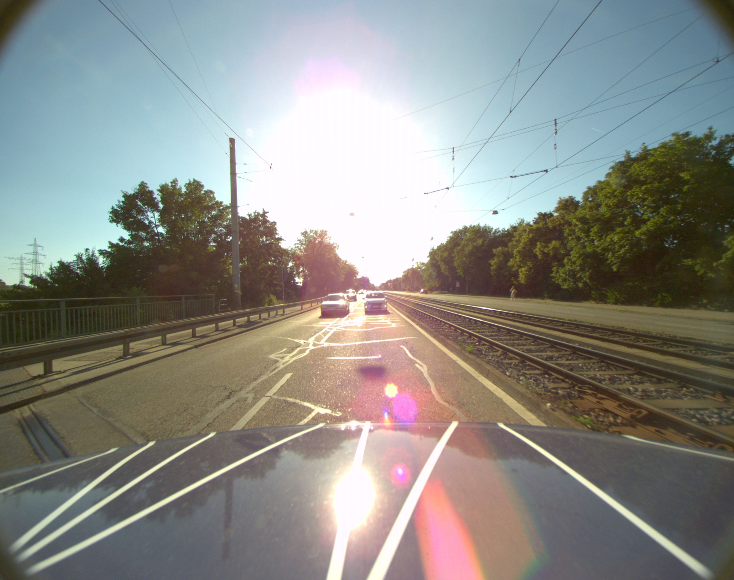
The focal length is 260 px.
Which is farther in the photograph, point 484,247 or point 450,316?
point 484,247

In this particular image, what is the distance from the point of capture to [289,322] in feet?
47.8

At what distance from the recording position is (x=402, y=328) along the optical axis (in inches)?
501

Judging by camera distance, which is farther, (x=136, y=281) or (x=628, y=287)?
(x=628, y=287)

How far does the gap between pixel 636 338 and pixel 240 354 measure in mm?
12228

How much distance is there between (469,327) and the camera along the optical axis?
464 inches

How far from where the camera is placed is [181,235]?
1937cm

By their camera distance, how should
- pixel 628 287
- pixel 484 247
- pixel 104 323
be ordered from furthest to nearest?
pixel 484 247 > pixel 628 287 > pixel 104 323

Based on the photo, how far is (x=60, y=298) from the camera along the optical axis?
1301 cm

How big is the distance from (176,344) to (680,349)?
14743 millimetres

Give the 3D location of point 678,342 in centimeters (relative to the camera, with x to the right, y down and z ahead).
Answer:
(996, 160, 828)

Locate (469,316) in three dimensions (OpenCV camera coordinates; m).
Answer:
(6.31, 1.47, 16.13)

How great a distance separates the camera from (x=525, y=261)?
119 ft

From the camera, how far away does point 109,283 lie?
15.1m

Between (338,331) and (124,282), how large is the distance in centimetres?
1408

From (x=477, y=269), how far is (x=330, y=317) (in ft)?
138

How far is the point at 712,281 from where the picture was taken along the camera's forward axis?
1528 centimetres

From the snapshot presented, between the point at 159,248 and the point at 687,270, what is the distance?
3531 centimetres

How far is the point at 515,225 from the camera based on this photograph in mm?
49993

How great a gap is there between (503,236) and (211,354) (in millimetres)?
59741

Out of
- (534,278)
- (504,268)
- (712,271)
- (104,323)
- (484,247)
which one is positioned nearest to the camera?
(104,323)

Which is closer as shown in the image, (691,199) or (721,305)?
(721,305)

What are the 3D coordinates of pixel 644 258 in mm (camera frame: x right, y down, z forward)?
(24426, -3071, 22786)
